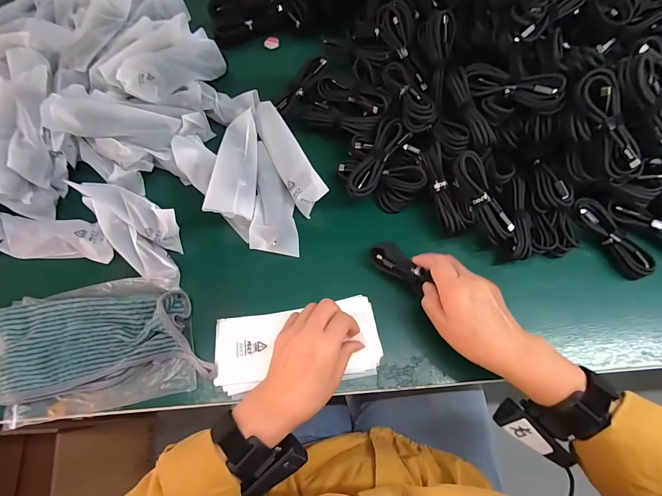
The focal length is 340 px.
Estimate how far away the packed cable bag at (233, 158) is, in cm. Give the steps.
Edge pixels: (251, 111), (224, 216)
Real size ≈ 13.7 cm
Apparent size = √((251 − 224)² + (216 − 111)²) = 108 px
Distance from the camera = focal length × real size / apparent size = 340 × 13.7 / 108 = 43.1 cm
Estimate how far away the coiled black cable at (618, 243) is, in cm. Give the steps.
Edge pixels: (576, 200), (649, 275)
Real size ≈ 12.6 cm
Apparent size = √((649 − 576)² + (275 − 200)²) = 105 px
Distance from the camera = focal length × real size / apparent size = 340 × 12.6 / 105 = 40.8 cm
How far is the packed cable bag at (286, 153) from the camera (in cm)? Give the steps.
Edge pixels: (255, 109), (316, 202)
Real size ≈ 14.1 cm
Apparent size = √((316 − 255)² + (202 − 109)²) = 111 px
Distance from the camera = focal length × real size / apparent size = 340 × 14.1 / 111 = 43.2 cm
